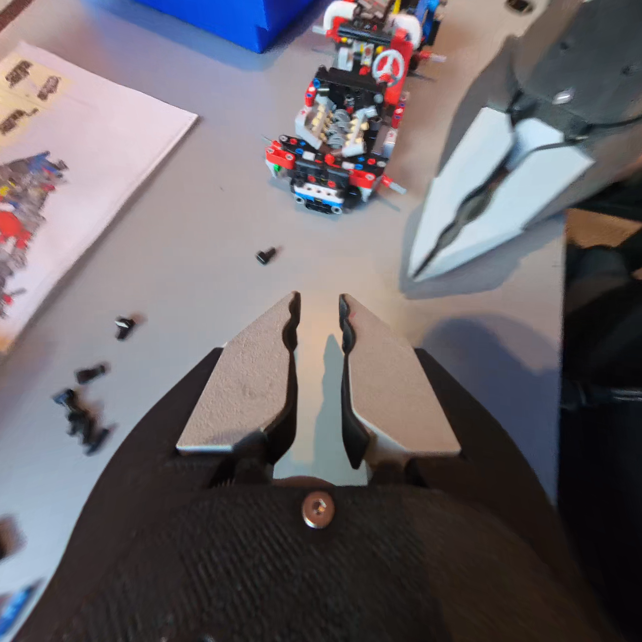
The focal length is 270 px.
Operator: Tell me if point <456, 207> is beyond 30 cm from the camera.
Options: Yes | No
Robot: No
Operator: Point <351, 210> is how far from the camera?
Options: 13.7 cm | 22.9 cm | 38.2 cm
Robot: 22.9 cm
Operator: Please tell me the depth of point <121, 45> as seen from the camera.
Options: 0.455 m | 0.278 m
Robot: 0.278 m
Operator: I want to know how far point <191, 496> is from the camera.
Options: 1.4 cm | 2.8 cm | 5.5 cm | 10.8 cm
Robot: 5.5 cm
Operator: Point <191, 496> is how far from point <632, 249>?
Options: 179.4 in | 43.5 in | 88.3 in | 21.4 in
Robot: 21.4 in
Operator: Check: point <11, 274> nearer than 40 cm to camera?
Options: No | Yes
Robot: Yes
